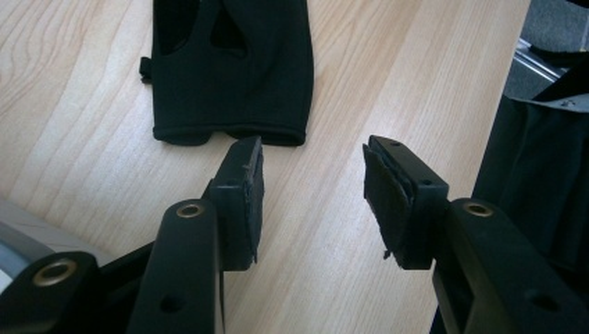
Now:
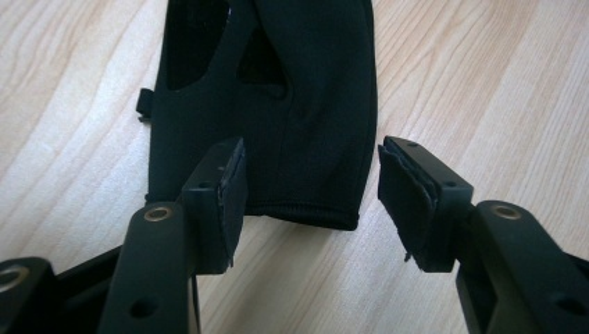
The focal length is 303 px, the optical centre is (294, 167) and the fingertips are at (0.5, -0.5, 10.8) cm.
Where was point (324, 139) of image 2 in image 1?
[276, 84]
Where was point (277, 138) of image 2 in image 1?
[243, 86]
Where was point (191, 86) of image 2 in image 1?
[178, 52]
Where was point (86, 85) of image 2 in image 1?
[98, 60]
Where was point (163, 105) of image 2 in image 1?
[159, 67]
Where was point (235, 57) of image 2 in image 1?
[208, 31]
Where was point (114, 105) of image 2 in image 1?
[121, 72]
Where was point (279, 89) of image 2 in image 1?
[241, 51]
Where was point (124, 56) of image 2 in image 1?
[124, 37]
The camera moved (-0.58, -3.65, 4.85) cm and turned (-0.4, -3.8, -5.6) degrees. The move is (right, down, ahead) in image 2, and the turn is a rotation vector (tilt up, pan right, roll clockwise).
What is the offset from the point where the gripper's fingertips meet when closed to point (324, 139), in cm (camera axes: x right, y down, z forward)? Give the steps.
In image 1: (276, 84)
Lens distortion: small
With the camera's turn undone = (276, 84) rotated by (0.4, 3.8, 5.6) degrees = (304, 81)
Disparity in y = 81 − 139 = -58 px
Pixels from centre = 81 − 167 = -86 px
Depth = (focal length × move down − pixels from centre × move ahead) ÷ disparity = (303 × (-3.65) − (-86) × 4.85) ÷ (-58) = (-1105.95 − (-417.1)) ÷ (-58) = -688.85 ÷ (-58) = 11.9 cm
Right of the camera = (x − centre x) × depth ÷ focal length = (324 − 294) × 11.9 ÷ 303 = 1.2 cm
Down from the camera = (y − centre y) × depth ÷ focal length = (139 − 167) × 11.9 ÷ 303 = -1.1 cm
Offset = (right, down, depth) − fingertips = (1.2, -1.1, 11.9) − (0.5, -0.5, 10.8) = (0.7, -0.6, 1.1) cm
Would closing now pinch that exact spot? maybe
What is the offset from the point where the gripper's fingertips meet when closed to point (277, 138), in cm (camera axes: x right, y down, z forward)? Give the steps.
In image 1: (243, 86)
Lens distortion: small
With the camera's turn undone = (243, 86) rotated by (0.4, 3.8, 5.6) degrees = (272, 81)
Disparity in y = 81 − 138 = -57 px
Pixels from centre = 81 − 167 = -86 px
Depth = (focal length × move down − pixels from centre × move ahead) ÷ disparity = (303 × (-3.65) − (-86) × 4.85) ÷ (-57) = (-1105.95 − (-417.1)) ÷ (-57) = -688.85 ÷ (-57) = 12.1 cm
Right of the camera = (x − centre x) × depth ÷ focal length = (277 − 294) × 12.1 ÷ 303 = -0.7 cm
Down from the camera = (y − centre y) × depth ÷ focal length = (138 − 167) × 12.1 ÷ 303 = -1.2 cm
Offset = (right, down, depth) − fingertips = (-0.7, -1.2, 12.1) − (0.5, -0.5, 10.8) = (-1.2, -0.7, 1.3) cm
Would closing now pinch that exact spot? no
